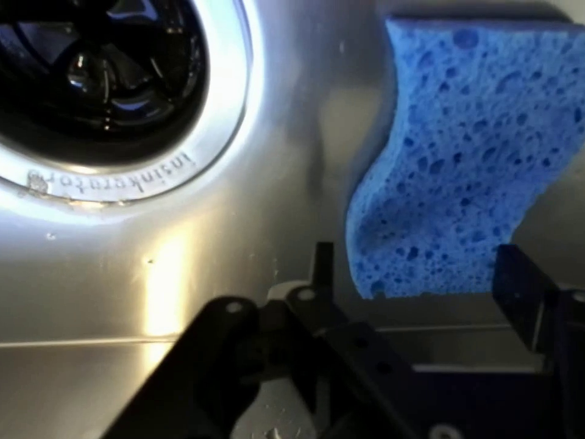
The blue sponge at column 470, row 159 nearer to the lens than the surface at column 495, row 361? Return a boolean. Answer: True
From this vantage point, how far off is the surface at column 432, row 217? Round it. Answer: Maybe 0.17m.
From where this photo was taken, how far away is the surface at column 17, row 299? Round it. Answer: I'd estimate 0.21m.
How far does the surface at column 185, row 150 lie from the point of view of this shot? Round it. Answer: It's 0.18m away.
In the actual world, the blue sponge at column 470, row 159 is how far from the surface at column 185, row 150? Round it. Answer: approx 0.11m
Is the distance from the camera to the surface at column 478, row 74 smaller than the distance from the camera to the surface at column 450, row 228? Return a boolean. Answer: True
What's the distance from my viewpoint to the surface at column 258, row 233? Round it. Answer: 0.20m.
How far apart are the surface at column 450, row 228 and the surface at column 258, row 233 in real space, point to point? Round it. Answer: About 0.08m.
